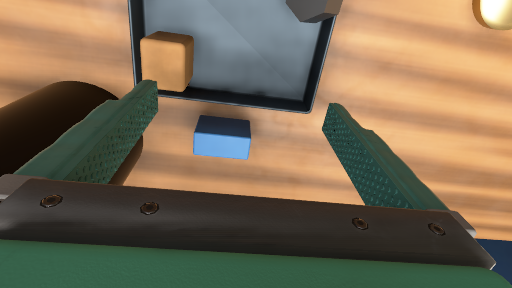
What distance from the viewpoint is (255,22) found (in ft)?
0.815

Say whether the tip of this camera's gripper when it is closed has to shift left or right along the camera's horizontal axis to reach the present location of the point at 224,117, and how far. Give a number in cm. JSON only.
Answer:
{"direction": "left", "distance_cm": 2.6}

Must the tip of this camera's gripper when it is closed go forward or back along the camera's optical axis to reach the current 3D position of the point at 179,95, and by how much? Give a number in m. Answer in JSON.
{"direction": "forward", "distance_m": 0.048}

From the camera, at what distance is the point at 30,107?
0.209 metres

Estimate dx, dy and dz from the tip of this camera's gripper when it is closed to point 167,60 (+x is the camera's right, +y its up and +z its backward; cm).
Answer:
(-6.1, 3.7, -0.6)

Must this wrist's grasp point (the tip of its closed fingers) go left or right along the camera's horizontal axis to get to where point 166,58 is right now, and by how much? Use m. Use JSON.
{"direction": "left", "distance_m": 0.062}

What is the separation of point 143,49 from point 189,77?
0.047 metres

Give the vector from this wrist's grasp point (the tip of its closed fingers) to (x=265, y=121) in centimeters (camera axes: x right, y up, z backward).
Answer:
(2.0, -0.3, -9.6)

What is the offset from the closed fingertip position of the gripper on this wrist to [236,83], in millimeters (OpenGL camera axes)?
(-11, 34, -70)

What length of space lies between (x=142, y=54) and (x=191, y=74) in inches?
2.08

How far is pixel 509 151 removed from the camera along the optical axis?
33.9 cm

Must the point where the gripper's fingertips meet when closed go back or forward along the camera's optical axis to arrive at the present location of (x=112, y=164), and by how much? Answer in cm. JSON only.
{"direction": "back", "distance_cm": 7.6}

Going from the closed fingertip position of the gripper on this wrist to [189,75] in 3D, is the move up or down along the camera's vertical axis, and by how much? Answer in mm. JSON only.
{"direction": "up", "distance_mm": 34}

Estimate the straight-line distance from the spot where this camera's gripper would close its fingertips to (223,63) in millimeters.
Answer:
82

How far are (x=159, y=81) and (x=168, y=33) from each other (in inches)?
1.98

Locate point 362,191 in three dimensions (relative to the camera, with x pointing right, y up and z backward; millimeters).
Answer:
(58, -26, -145)

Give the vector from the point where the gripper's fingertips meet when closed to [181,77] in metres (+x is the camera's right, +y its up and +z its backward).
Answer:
(-0.052, 0.026, -0.014)

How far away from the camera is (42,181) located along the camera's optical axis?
0.240ft

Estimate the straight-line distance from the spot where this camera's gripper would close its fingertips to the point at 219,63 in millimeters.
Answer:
83

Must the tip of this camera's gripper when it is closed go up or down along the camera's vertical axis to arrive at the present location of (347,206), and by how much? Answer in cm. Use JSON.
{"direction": "down", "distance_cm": 4.8}
